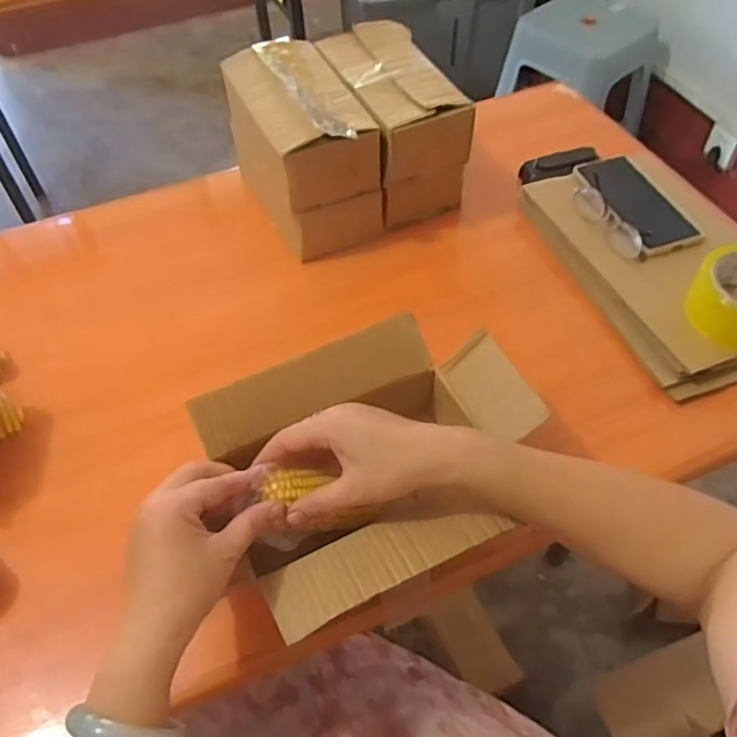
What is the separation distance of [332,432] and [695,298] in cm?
43.3

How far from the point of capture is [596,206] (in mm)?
760

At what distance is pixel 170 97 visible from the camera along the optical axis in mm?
2384

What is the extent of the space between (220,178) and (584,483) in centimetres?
64.0

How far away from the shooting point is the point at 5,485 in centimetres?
58.3

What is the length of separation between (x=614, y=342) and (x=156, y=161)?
6.502 ft

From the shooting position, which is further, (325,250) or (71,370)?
(325,250)

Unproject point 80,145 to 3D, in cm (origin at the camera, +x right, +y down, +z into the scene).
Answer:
(-101.4, -76.8, 225.9)

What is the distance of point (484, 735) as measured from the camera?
542 mm

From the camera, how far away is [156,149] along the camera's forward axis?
2.274 meters

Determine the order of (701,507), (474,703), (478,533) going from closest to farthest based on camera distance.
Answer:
(701,507) < (478,533) < (474,703)

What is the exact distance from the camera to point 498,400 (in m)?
0.518

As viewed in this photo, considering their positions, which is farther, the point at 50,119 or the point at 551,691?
the point at 50,119

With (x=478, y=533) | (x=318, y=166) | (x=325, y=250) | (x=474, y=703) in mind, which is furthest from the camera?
(x=325, y=250)

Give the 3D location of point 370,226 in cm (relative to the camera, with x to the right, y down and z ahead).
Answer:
(0.1, -16.6, 76.7)

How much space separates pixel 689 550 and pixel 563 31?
1.754 meters

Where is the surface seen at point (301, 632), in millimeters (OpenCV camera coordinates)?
(-46, 184, 421)

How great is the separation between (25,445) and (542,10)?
1733mm

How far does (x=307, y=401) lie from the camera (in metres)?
0.522

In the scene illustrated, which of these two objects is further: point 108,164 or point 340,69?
point 108,164

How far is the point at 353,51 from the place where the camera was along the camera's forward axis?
779mm

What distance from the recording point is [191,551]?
39.1 cm

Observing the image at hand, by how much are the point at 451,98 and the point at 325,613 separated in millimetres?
550
